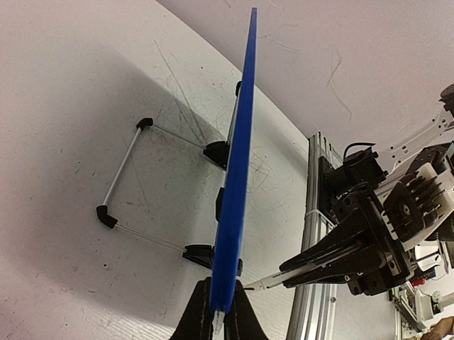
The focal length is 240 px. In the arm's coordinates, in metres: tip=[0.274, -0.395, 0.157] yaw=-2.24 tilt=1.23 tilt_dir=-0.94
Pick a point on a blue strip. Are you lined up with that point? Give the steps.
Blue strip: at (228, 251)
Where the gripper would land, going straight down: (121, 304)
Error right in the picture ~ -0.026 m (measured parallel to the ground, though from here the point appears right of the landing spot)
Error up in the picture ~ 0.001 m
Picture right, in the arm's axes = (cos(yaw), sin(yaw)) = (cos(-2.24), sin(-2.24)) = (-0.620, -0.784)
Picture up, in the arm's axes = (-sin(yaw), cos(yaw)) = (0.784, -0.620)
Move = error right * picture right + error up * picture up = -0.026 * (-0.620, -0.784) + 0.001 * (0.784, -0.620) = (0.017, 0.020) m
Target = tip + move = (0.274, -0.395) + (0.017, 0.020) = (0.291, -0.375) m
Distance to move = sqrt(0.017**2 + 0.020**2) = 0.026 m
Lined up (within 0.02 m)? 0.026 >= 0.02, so no
